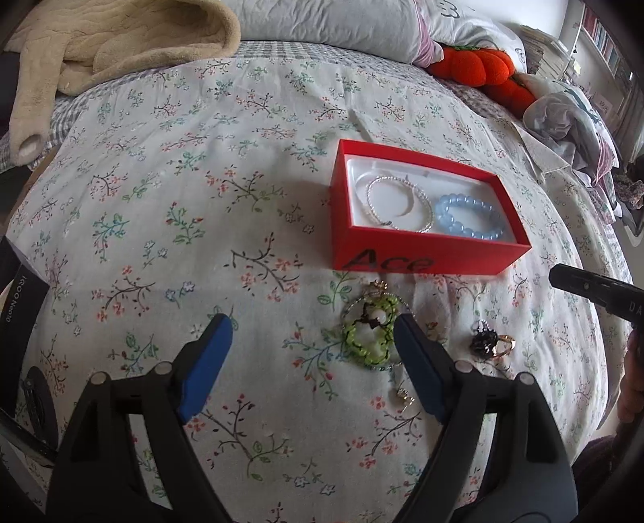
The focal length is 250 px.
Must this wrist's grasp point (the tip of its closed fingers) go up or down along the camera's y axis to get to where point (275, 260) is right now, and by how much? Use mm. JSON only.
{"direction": "up", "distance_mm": 29}

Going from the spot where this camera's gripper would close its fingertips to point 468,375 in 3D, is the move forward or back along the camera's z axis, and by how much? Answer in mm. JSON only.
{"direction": "back", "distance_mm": 68}

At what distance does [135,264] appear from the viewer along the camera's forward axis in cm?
16.2

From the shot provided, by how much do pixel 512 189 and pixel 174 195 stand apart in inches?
18.33

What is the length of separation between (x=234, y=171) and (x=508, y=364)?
0.321 meters

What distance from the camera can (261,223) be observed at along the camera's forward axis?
0.644 feet

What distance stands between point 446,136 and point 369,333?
38.2 centimetres

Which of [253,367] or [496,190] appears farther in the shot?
[496,190]

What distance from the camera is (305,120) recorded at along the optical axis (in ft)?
1.047

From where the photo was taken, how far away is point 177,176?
0.215 metres

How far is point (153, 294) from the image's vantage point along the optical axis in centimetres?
15.1

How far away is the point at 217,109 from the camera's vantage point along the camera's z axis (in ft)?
1.034

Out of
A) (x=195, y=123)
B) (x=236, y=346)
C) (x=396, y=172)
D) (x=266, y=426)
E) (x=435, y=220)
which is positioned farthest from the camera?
(x=195, y=123)

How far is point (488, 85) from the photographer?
20.50 inches

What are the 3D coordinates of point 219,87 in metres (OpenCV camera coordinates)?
(-0.147, -0.269, 0.315)

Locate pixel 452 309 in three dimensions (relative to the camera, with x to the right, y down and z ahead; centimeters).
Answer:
(11.6, 4.5, 17.6)

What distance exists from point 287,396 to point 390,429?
0.074 meters

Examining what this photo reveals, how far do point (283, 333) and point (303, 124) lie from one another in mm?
276

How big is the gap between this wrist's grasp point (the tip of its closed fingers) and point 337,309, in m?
0.049

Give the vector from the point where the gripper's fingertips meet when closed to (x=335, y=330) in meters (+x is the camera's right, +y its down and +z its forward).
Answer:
(0.017, 0.019, 0.036)

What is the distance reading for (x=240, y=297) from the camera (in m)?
0.164

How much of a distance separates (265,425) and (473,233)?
0.207 meters

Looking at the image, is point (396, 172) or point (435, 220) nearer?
point (435, 220)

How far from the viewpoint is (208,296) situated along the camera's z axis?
159 millimetres

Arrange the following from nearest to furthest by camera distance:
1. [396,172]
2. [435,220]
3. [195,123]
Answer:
[435,220] < [396,172] < [195,123]

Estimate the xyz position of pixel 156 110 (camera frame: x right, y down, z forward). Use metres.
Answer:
(-0.261, -0.242, 0.306)

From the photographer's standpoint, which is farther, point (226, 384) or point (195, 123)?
point (195, 123)
